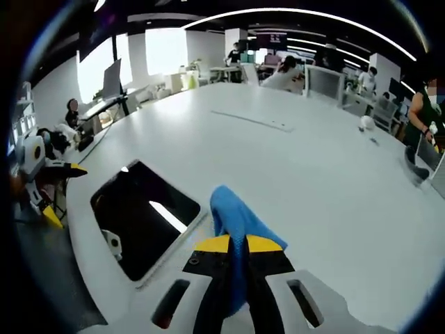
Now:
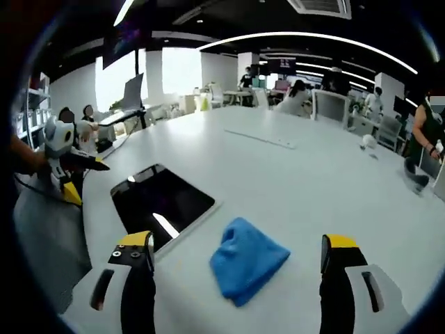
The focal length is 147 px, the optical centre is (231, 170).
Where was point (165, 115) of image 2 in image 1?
[151, 96]
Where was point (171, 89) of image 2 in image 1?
[156, 70]
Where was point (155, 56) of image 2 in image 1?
[138, 39]
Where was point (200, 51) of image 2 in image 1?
[185, 29]
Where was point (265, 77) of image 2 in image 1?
[254, 52]
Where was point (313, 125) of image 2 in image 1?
[307, 103]
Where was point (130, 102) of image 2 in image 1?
[110, 91]
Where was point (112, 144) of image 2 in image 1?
[93, 139]
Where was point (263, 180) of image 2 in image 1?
[258, 174]
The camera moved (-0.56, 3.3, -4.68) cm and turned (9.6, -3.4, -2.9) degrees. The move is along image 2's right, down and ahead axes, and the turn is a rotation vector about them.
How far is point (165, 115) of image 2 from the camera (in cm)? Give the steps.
In image 1: (151, 96)
Lens distortion: too large to triangulate
Depth by eye ≈ 440.4 cm
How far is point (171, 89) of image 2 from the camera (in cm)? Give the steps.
In image 1: (156, 70)
Lens distortion: too large to triangulate
Depth by eye ≈ 415.7 cm
